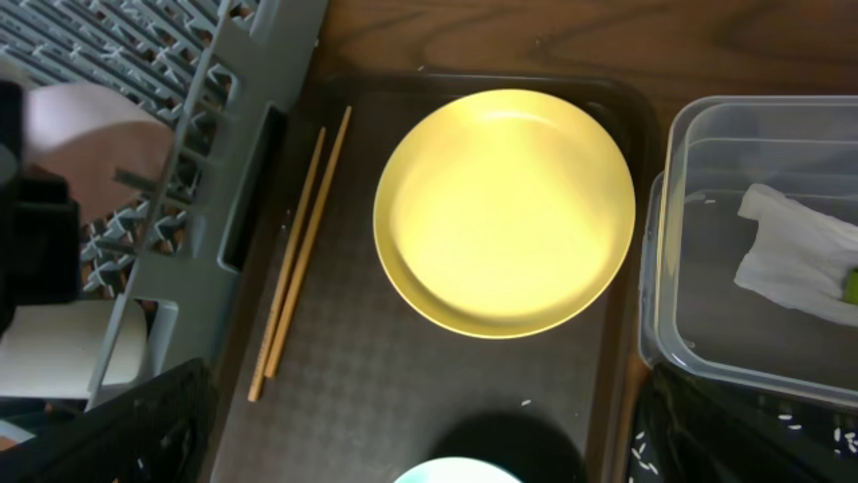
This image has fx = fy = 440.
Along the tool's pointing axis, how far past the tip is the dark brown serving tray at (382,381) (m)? ~0.179 m.
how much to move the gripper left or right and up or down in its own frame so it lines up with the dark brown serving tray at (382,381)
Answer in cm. Left by 3.3 cm and down by 16.0 cm.
